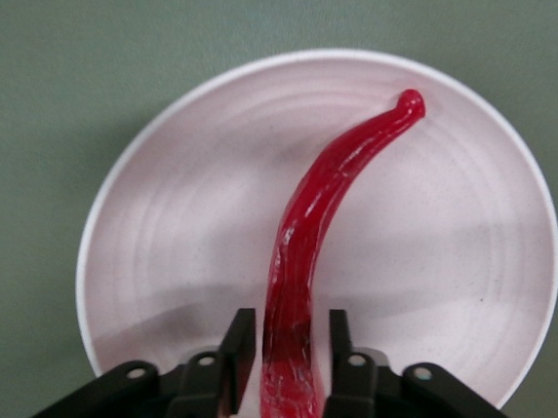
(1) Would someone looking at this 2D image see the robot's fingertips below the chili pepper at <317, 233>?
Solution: Yes.
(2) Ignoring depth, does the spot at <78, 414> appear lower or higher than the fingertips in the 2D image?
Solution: The spot at <78, 414> is lower in the 2D image.
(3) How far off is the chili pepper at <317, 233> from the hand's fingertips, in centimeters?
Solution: That's about 4.5 centimeters.
